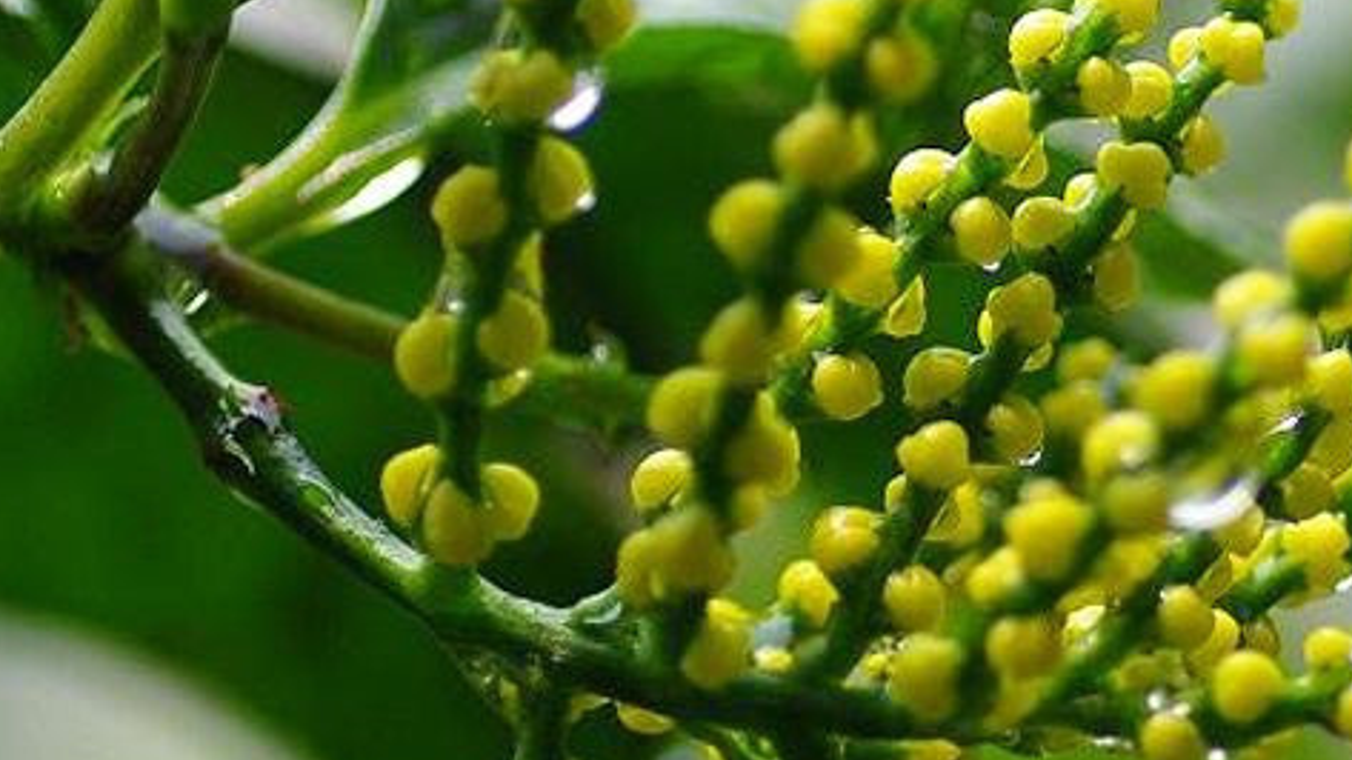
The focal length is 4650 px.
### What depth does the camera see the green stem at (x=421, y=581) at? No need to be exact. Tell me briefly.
Around 14 centimeters.

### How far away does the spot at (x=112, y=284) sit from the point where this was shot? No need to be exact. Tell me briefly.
Roughly 15 centimeters.

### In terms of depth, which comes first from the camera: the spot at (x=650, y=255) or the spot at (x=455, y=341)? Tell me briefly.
The spot at (x=455, y=341), I think.

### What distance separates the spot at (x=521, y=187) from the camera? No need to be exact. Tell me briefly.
Looks like 14 centimeters.

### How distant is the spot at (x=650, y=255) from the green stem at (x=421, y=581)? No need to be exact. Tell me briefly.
My estimate is 6 centimeters.

